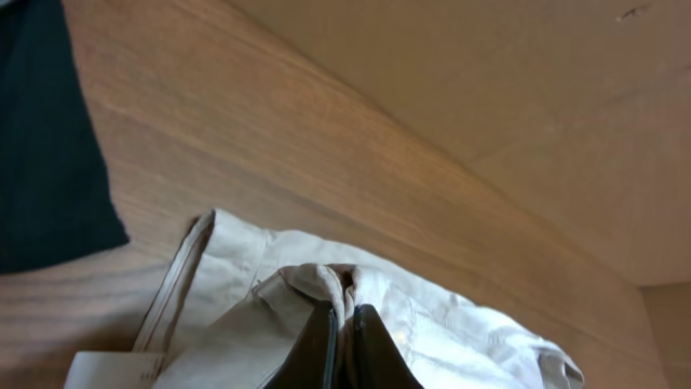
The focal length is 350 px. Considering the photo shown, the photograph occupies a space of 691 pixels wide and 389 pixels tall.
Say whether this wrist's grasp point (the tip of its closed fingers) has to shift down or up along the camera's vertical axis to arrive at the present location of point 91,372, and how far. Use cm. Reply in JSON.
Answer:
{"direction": "down", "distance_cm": 6.2}

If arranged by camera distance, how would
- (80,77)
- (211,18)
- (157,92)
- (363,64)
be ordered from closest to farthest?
(80,77), (157,92), (211,18), (363,64)

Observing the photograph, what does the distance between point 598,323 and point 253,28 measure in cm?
72.6

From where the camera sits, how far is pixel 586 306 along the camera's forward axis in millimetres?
614

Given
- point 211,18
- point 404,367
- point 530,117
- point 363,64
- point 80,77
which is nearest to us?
point 404,367

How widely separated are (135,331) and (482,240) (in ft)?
1.359

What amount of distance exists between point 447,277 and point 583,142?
0.238 m

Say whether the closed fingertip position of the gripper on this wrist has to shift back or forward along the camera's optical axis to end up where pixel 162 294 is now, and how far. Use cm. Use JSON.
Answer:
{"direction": "forward", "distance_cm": 13.2}

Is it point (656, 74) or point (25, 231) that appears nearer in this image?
point (25, 231)

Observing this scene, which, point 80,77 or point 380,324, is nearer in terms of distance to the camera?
point 380,324

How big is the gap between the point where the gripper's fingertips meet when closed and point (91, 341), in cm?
18.4

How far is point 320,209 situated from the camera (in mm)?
331

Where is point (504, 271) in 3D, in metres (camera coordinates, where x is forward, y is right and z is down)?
(0.489, 0.220, 0.107)

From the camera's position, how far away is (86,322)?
0.655 ft

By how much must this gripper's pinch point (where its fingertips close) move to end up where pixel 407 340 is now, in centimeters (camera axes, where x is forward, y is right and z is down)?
(23.2, 5.7, 10.2)

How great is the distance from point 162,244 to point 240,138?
0.111 m

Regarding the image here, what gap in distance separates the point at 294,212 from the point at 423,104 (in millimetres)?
216

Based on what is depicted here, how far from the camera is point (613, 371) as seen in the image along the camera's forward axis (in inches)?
23.30

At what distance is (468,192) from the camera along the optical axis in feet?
1.645

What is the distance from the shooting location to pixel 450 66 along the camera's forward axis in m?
0.366

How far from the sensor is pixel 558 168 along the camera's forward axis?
0.479 metres

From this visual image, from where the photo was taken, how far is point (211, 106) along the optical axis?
29.7 centimetres

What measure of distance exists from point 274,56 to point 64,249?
9.97 inches

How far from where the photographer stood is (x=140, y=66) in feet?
0.892

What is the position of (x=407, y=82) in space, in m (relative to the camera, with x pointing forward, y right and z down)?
(0.395, 0.068, -0.127)

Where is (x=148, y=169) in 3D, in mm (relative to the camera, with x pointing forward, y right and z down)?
(249, -142, -19)

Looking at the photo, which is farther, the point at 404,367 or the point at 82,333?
the point at 82,333
